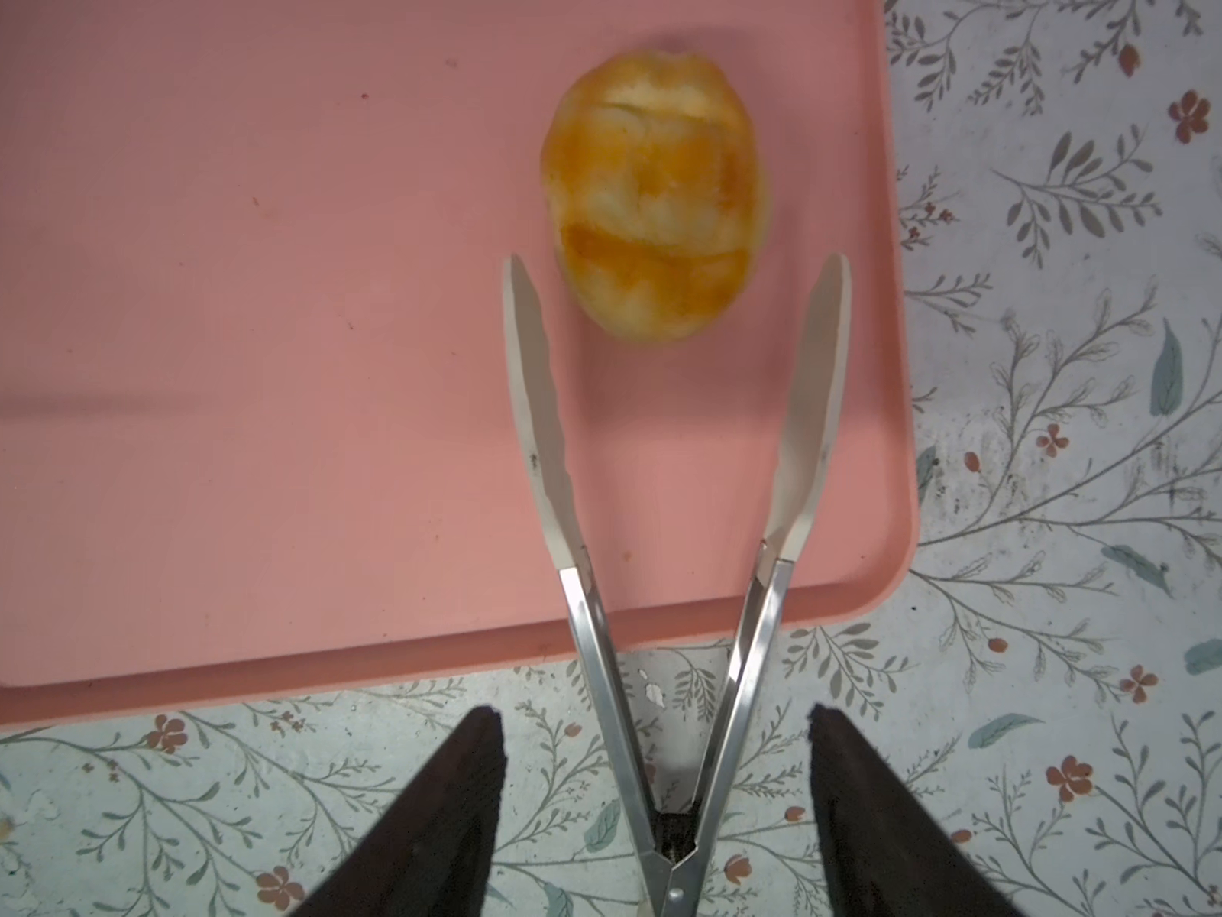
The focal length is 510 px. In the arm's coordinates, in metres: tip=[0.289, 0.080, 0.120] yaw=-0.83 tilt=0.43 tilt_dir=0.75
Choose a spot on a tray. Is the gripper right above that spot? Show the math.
Tray: pixel (248, 316)
Going straight down, the gripper lands at: (654, 571)
Gap right in the picture ≈ -0.150 m
Gap up in the picture ≈ 0.091 m
Picture right, in the arm's axes = (cos(yaw), sin(yaw)) = (cos(-0.83), sin(-0.83)) = (0.675, -0.738)
Picture up, in the arm's axes = (-sin(yaw), cos(yaw)) = (0.738, 0.675)
Move = gap right × picture right + gap up × picture up = -0.150 × (0.675, -0.738) + 0.091 × (0.738, 0.675) = (-0.034, 0.172) m
Target = tip + move = (0.289, 0.080) + (-0.034, 0.172) = (0.255, 0.252) m
Length of the move = √((-0.034)² + 0.172²) = 0.175 m
Lined up (within 0.02 m)? 0.175 ≥ 0.02, so no
